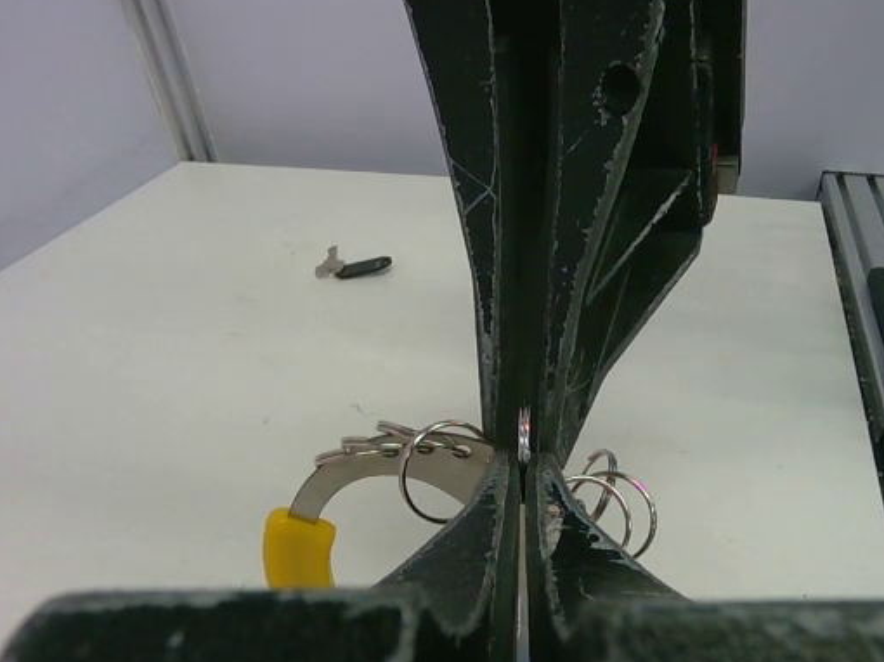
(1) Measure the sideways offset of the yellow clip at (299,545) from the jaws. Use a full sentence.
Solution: Centering the tool tip on the yellow clip at (299,545) calls for a sideways translation of 0.060 m left.
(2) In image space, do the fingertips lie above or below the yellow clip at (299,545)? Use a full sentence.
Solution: The fingertips appear above the yellow clip at (299,545) in the image.
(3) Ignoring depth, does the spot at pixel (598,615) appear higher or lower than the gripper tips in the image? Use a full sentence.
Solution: In the image, the spot at pixel (598,615) appears lower than the gripper tips.
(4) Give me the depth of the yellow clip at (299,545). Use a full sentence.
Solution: Seen from the camera, the yellow clip at (299,545) lies at a depth of 0.178 m.
